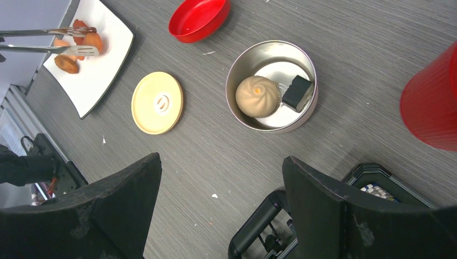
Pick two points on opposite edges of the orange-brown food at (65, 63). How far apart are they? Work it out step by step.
Real size ≈ 6.4 cm
Endpoints: (56, 56), (77, 73)
Apparent size = √((77 − 56)² + (73 − 56)²) = 27 px
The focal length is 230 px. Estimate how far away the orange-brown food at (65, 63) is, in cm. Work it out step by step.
Depth = focal length × real size ÷ apparent size = 230 × 6.4 ÷ 27 = 54.5 cm
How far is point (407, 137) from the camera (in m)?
0.281
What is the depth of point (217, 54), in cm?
39.6
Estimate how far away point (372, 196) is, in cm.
8.4
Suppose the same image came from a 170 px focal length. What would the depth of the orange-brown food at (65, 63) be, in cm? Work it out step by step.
Depth = focal length × real size ÷ apparent size = 170 × 6.4 ÷ 27 = 40.3 cm
